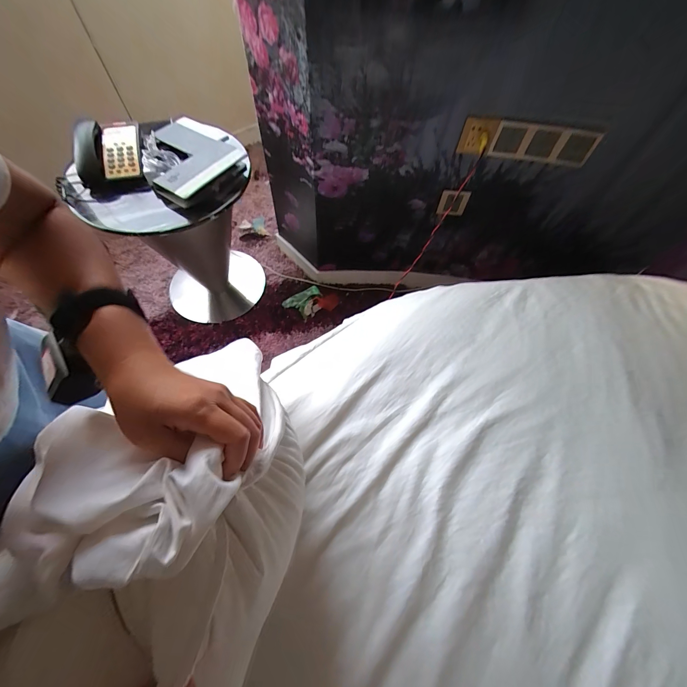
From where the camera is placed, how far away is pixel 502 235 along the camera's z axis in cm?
110.7

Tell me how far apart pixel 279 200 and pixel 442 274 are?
2.281 ft

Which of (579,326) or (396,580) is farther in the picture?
(579,326)

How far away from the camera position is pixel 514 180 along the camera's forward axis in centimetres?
92.8

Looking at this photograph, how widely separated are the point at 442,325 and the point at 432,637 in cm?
49.9

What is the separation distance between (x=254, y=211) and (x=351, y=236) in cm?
56.2

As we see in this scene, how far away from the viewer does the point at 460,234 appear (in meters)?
1.133

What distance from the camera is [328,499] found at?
1.640ft

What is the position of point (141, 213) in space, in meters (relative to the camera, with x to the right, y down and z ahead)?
(-0.497, -0.320, 0.770)

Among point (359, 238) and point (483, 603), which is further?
point (359, 238)

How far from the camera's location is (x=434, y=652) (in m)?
0.407

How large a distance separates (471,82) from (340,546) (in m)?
1.047

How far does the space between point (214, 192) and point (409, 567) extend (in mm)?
911

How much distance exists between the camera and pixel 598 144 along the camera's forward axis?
2.653ft

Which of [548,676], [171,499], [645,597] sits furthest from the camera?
[645,597]

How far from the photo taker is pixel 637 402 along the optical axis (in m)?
0.567

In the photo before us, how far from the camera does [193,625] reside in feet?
0.750

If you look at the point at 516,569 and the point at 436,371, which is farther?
the point at 436,371

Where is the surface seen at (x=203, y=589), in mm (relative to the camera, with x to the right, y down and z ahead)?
(-103, 181, 230)

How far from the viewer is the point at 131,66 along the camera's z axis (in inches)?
43.64

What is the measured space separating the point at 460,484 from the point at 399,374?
0.684 ft

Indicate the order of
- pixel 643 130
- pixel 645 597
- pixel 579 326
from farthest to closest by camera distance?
pixel 643 130 → pixel 579 326 → pixel 645 597

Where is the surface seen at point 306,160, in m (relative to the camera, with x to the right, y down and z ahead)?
(-0.102, -0.506, 0.865)
